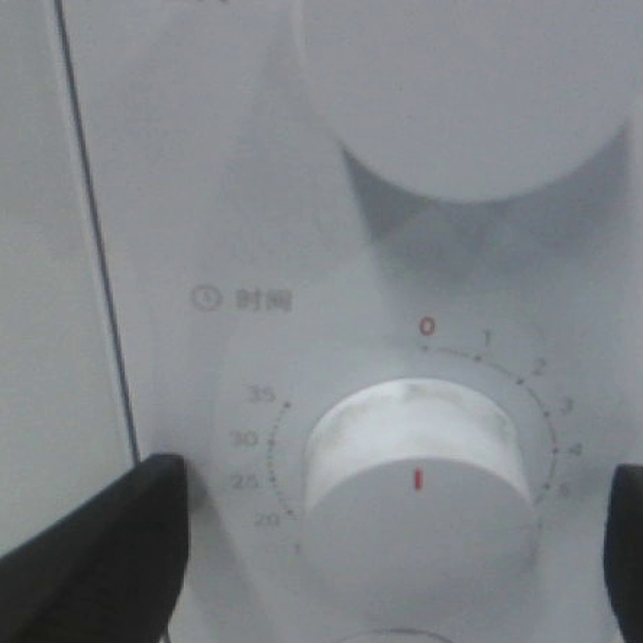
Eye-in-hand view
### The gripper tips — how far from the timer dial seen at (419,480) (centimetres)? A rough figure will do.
2

